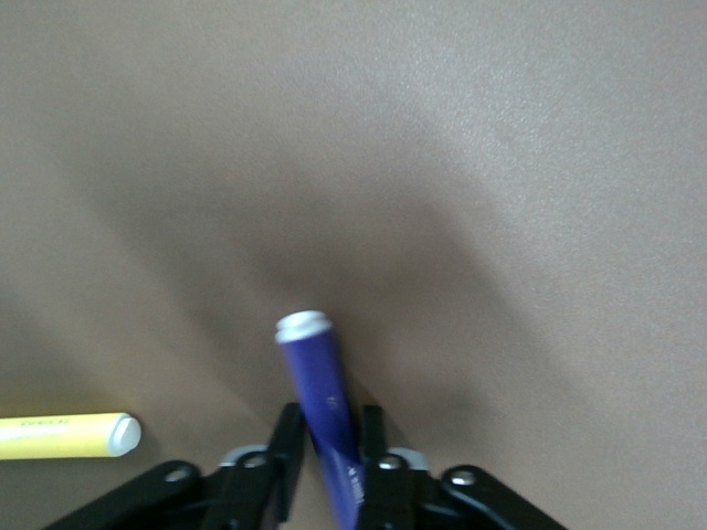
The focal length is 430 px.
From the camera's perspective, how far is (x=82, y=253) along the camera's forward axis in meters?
0.15

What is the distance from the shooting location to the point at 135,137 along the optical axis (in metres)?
0.14

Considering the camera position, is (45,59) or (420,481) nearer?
(420,481)

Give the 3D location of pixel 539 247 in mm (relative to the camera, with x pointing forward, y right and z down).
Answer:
(132, 56, -7)

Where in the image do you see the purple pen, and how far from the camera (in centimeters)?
(320, 400), 14.2 centimeters

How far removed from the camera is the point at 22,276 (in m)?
0.16

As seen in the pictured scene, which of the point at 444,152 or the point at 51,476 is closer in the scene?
the point at 444,152

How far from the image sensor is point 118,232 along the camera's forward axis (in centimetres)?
14.9

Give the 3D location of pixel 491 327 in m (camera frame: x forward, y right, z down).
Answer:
(0.139, 0.044, 0.019)

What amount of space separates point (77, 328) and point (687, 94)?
21.3 cm

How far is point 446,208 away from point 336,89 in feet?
0.16

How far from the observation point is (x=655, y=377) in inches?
5.36

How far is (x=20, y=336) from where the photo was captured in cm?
16.4

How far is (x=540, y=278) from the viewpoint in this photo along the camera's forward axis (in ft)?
0.44

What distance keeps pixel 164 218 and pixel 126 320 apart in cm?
4.2

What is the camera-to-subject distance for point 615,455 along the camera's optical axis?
14.4cm

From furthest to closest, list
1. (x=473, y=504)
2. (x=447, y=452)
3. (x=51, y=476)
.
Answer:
1. (x=51, y=476)
2. (x=447, y=452)
3. (x=473, y=504)

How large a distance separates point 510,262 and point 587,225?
2.5 centimetres
